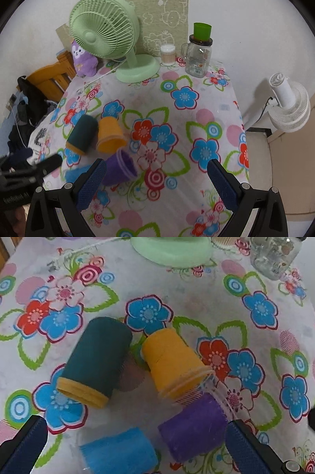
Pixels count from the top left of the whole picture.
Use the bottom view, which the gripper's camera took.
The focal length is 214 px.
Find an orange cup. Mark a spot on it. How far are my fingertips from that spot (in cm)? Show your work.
Where the fingertips would meet: pixel (134, 411), depth ≈ 13.1 cm
Orange cup: pixel (174, 363), depth ≈ 23.4 cm
Forward = object depth - fingertip depth = 23.4 - 13.1 = 10.3 cm
Right of the fingertips ≈ 4.4 cm
Down from the fingertips ≈ -2.5 cm
Distance = √(forward² + right² + down²) = √(10.3² + 4.4² + (-2.5)²) = 11.5 cm
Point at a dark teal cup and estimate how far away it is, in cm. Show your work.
Position in the image: (94, 368)
Opposite edges: (74, 348), (121, 373)
Span in the image = √((121 - 74)² + (373 - 348)²) = 53 px
Real span ≈ 6.5 cm
Depth = focal length · real span / span in the image = 214 · 6.5 / 53 = 26.2 cm
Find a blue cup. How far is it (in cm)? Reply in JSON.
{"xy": [116, 456], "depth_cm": 19.9}
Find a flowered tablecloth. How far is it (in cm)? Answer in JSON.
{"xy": [202, 288], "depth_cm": 36.2}
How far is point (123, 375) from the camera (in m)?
0.293
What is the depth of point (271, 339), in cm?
32.6
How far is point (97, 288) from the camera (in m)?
0.353
